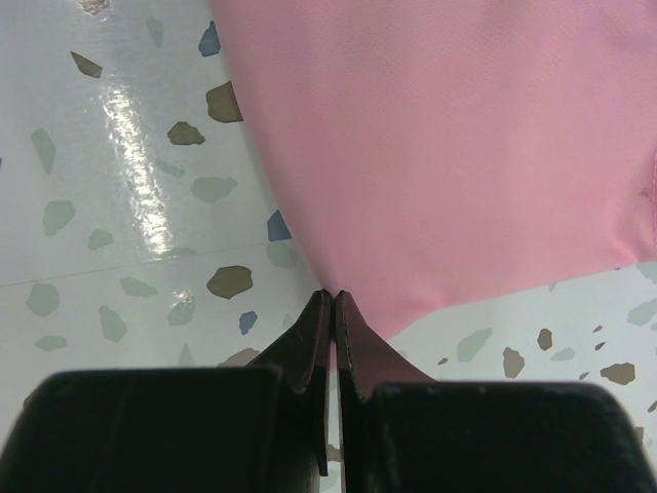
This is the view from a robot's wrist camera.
[request] Report the depth value at point column 390, row 294.
[a] 33.2 cm
[b] 10.1 cm
[c] 18.3 cm
[d] 5.6 cm
[reply] [c] 18.3 cm
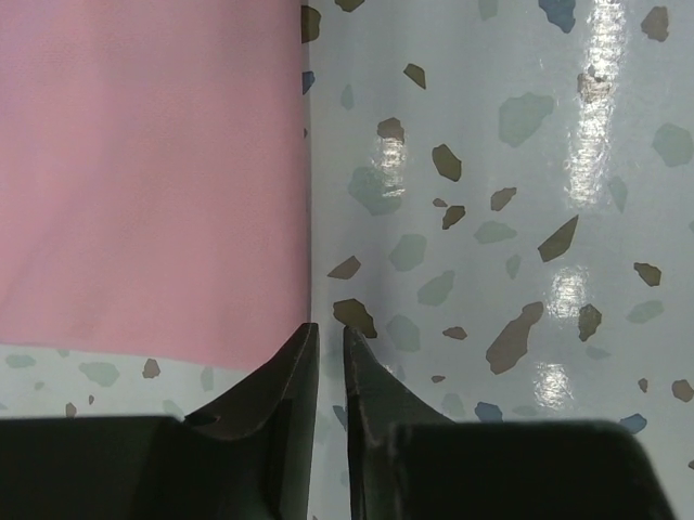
[request] Report the depth value at point column 138, row 167.
[a] 16.9 cm
[b] 9.6 cm
[reply] [a] 16.9 cm
